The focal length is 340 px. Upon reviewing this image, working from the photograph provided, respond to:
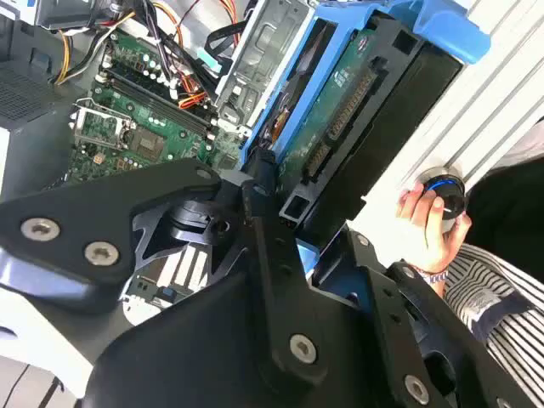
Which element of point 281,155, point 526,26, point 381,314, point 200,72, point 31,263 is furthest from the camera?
point 526,26

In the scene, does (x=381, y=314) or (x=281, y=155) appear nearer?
(x=381, y=314)

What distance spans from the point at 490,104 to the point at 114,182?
1.654 feet

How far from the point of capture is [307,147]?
0.422 feet

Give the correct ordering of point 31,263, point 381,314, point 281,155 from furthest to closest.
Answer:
point 281,155 → point 381,314 → point 31,263

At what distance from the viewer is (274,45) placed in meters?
0.274

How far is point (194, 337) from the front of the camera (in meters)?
0.062

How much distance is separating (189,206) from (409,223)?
0.439 m

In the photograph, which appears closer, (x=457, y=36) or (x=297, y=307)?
(x=297, y=307)

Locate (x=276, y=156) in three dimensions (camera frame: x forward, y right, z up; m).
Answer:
(0.156, 0.003, 0.021)

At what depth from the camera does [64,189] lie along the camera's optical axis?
0.076m

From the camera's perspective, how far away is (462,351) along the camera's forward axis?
87 mm

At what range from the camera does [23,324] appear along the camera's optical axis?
2.42 inches

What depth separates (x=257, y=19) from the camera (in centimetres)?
26.9

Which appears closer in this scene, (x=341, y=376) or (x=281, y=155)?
(x=341, y=376)

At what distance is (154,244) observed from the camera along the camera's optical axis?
0.104 m

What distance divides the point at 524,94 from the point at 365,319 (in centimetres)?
49.7

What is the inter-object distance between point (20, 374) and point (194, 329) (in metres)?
1.707

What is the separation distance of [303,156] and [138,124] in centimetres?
38.5

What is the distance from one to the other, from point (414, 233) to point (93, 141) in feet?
1.517

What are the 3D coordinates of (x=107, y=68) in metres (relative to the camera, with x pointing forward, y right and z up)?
(0.394, -0.192, 0.158)

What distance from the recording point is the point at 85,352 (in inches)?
2.28

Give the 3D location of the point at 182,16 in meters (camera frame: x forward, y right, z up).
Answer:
(0.400, -0.105, 0.223)
